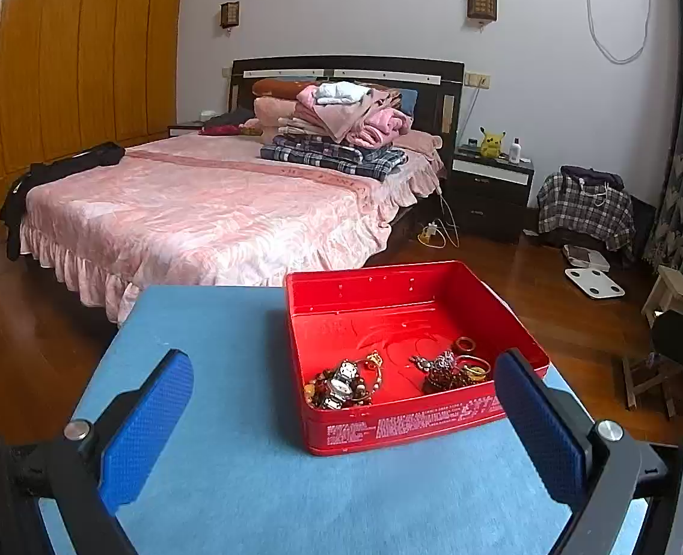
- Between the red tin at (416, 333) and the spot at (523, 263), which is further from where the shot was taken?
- the spot at (523, 263)
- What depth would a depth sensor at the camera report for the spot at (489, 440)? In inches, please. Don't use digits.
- thirteen inches
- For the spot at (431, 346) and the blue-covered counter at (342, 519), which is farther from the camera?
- the spot at (431, 346)
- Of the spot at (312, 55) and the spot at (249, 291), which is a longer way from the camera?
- the spot at (312, 55)
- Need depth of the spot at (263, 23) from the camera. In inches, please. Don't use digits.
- ninety-nine inches
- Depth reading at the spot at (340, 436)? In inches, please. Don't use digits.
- twelve inches
